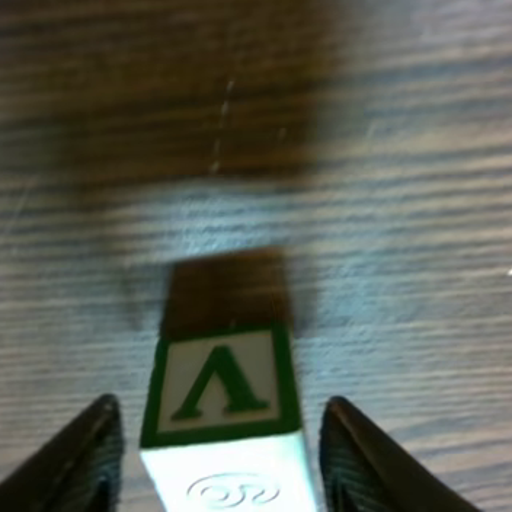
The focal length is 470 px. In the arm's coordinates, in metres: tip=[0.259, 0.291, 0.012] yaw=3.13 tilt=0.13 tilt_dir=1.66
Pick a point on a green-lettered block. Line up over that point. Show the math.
Green-lettered block: at (224, 412)
Spot straight below the gripper: (218, 421)
Offset right in the picture ~ 0.001 m
Offset up in the picture ~ 0.008 m
Picture right, in the arm's axes = (cos(yaw), sin(yaw)) = (cos(3.13), sin(3.13)) = (-1.000, 0.012)
Picture up, in the arm's axes = (-sin(yaw), cos(yaw)) = (-0.012, -1.000)
Move = offset right * picture right + offset up * picture up = 0.001 * (-1.000, 0.012) + 0.008 * (-0.012, -1.000) = (-0.001, -0.008) m
Target = tip + move = (0.259, 0.291) + (-0.001, -0.008) = (0.258, 0.283) m
Length of the move = sqrt((-0.001)**2 + (-0.008)**2) = 0.008 m
Already lined up (within 0.02 m)? 0.008 < 0.02, so yes
